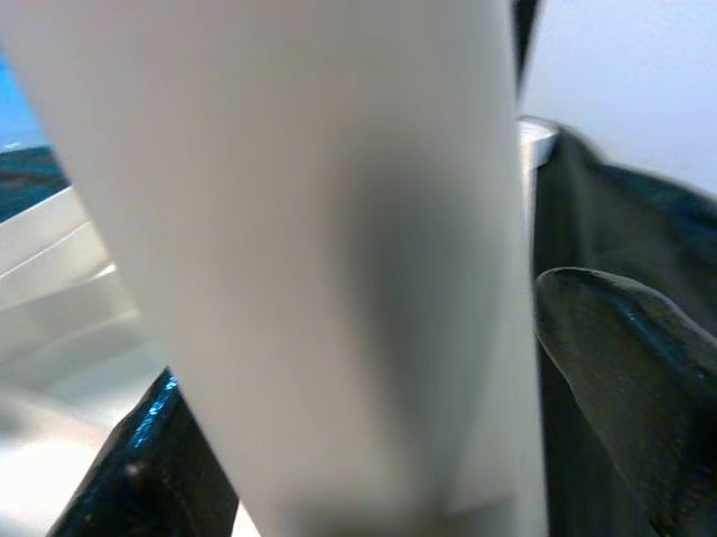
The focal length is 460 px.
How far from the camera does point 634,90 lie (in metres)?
0.486

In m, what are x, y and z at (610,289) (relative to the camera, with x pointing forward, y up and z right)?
(0.075, -0.004, 0.041)

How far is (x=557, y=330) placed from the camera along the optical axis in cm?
8.4

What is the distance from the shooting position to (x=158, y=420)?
62mm

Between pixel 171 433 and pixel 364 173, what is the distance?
46 mm

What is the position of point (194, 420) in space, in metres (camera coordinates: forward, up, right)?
(0.063, -0.022, -0.024)

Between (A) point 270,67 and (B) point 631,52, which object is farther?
(B) point 631,52

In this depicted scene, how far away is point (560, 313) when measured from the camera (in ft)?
0.272

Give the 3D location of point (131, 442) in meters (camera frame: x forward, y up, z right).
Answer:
(0.061, -0.024, -0.032)

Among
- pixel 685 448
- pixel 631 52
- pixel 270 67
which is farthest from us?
pixel 631 52

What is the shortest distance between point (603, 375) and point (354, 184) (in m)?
0.057

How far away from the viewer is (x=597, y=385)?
0.074 m

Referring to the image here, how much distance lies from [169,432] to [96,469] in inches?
0.43

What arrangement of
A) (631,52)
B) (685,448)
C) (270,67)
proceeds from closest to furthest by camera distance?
(270,67) → (685,448) → (631,52)

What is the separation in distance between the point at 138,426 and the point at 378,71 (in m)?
0.057

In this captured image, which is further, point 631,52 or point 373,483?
point 631,52

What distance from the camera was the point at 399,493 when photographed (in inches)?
2.45

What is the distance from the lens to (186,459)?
0.206ft

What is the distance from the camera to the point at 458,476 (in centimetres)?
6.1

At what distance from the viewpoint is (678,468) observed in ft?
0.198
